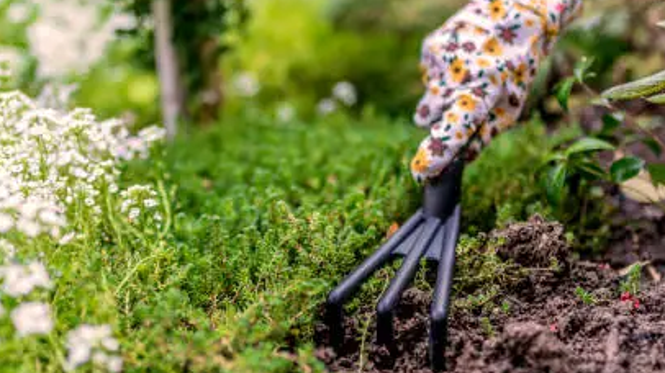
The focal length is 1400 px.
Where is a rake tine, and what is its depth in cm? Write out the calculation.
Pixel: (443, 292)
Edges: (433, 370), (457, 205)
Apparent span = √((457 - 433)² + (370 - 205)²) = 167 px
Actual span ≈ 11.1 cm
Distance = focal length × actual span / apparent span = 1400 × 11.1 / 167 = 93.1 cm
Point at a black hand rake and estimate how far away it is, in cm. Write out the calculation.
Pixel: (411, 247)
Edges: (339, 349), (462, 162)
Apparent span = √((462 - 339)² + (349 - 162)²) = 224 px
Actual span ≈ 15.7 cm
Distance = focal length × actual span / apparent span = 1400 × 15.7 / 224 = 98.1 cm
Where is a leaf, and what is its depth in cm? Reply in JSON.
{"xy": [662, 77], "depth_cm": 98.4}
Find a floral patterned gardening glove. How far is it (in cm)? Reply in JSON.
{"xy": [493, 51], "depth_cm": 103.3}
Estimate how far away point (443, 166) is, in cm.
100.4
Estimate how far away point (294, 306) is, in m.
0.953
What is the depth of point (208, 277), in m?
0.984
